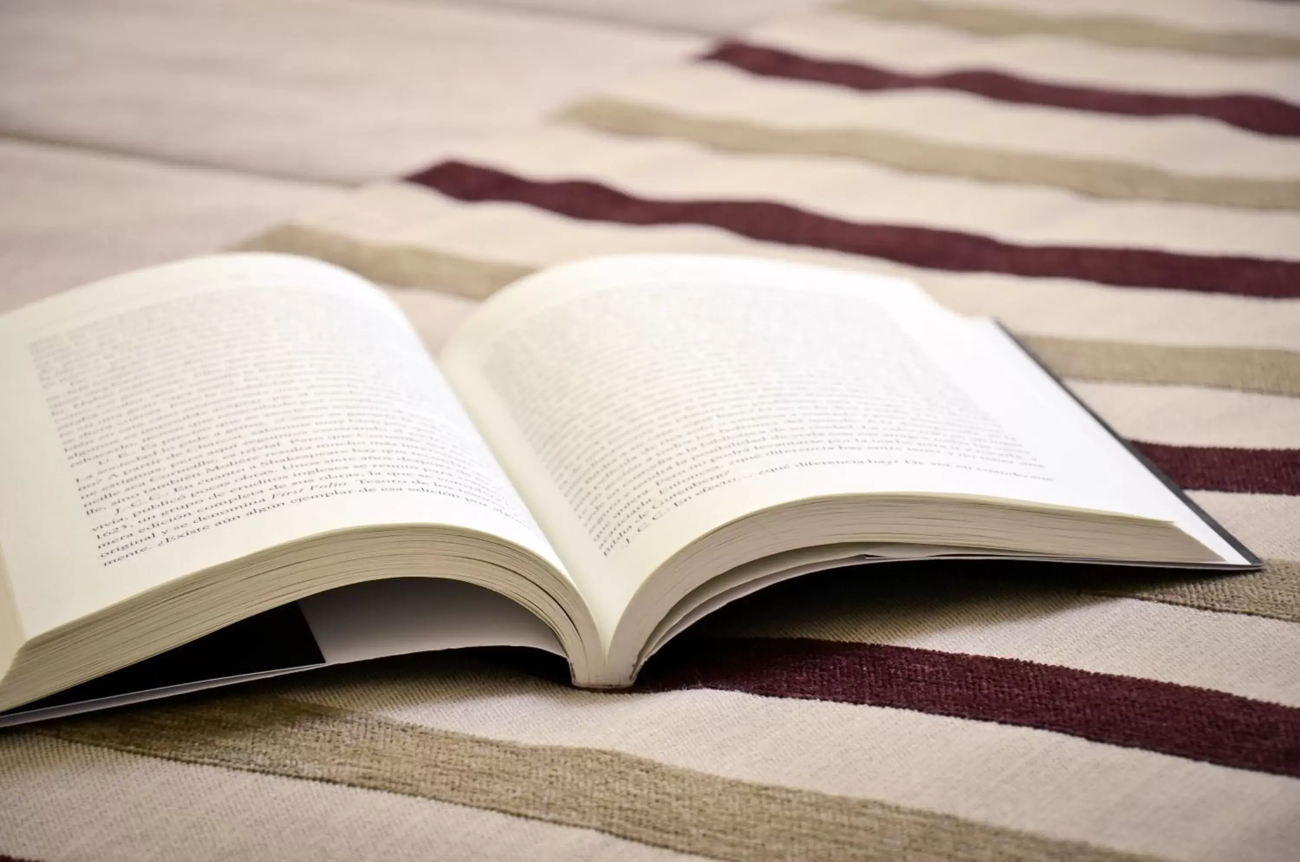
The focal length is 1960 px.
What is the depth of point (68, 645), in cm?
37.0
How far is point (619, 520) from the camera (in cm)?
40.5
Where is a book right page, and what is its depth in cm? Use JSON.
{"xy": [754, 406], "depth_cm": 42.2}
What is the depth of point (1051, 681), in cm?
39.5
